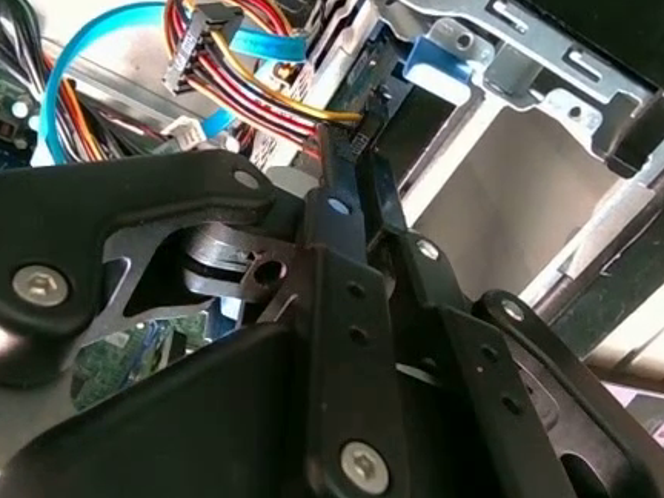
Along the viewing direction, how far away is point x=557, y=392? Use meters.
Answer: Roughly 0.107 m.
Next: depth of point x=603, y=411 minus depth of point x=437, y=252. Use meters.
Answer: That's about -0.025 m.
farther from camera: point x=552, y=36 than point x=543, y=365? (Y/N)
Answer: Y
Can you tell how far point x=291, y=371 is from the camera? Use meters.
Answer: It's roughly 0.081 m from the lens.
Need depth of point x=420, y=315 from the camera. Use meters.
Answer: Around 0.107 m.
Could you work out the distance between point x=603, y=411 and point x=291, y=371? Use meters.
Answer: 0.055 m
